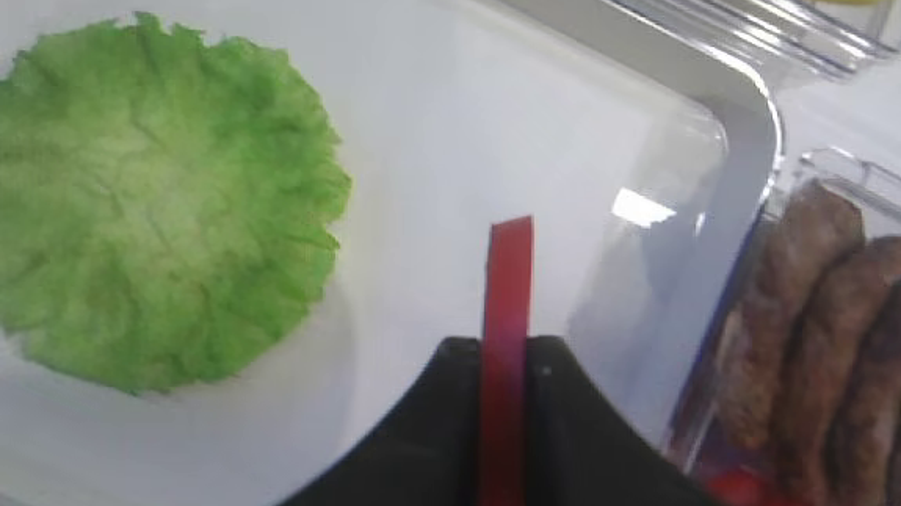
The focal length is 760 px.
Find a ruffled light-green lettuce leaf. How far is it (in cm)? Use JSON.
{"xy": [176, 187], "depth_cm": 24.7}
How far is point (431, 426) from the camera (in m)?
0.088
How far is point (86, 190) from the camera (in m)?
0.242
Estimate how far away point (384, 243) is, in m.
0.274
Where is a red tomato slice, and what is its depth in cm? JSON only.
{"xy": [743, 489], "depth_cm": 24.5}
